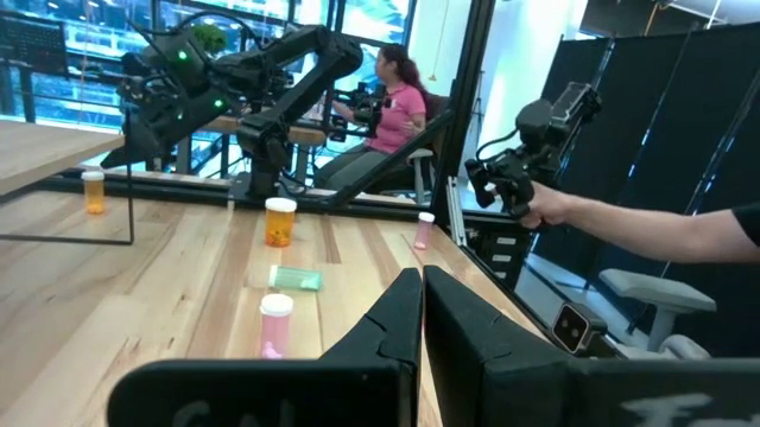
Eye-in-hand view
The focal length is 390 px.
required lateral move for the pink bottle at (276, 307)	left
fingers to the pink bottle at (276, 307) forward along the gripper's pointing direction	18.7 cm
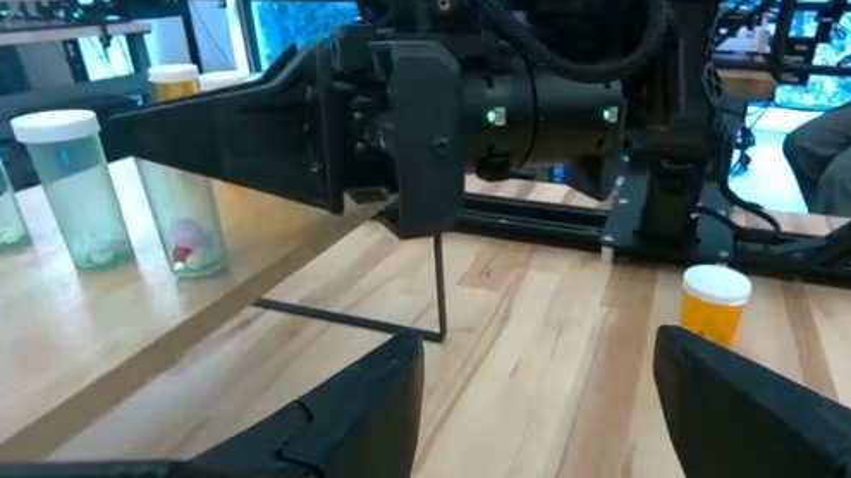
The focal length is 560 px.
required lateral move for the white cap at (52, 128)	left
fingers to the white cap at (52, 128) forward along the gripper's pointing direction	11.4 cm
